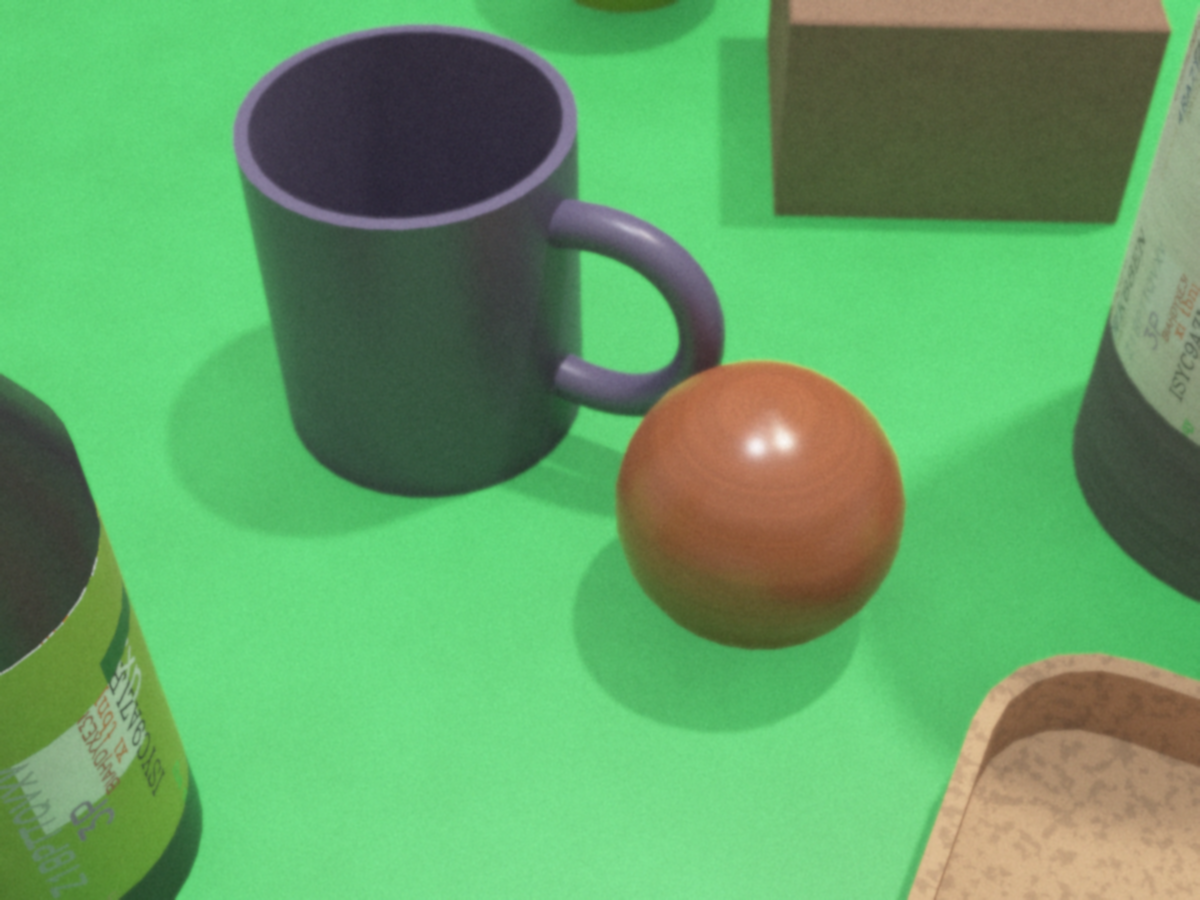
So how far away from us is the ball located at (760, 505) in this picture? Measure in centimetres. No need to be exact.
=> Approximately 29 centimetres.
how far is it the box located at (960, 107) to the ball located at (760, 505)
Measure in centimetres. No need to be exact.
=> Approximately 15 centimetres.
What's the distance from my viewpoint to the box located at (960, 107)? Measure in centimetres. No need to be exact.
=> Approximately 40 centimetres.
Tell me the distance from the viewpoint to the mug located at (451, 297). Measure in centimetres. No need to be exact.
=> Approximately 32 centimetres.
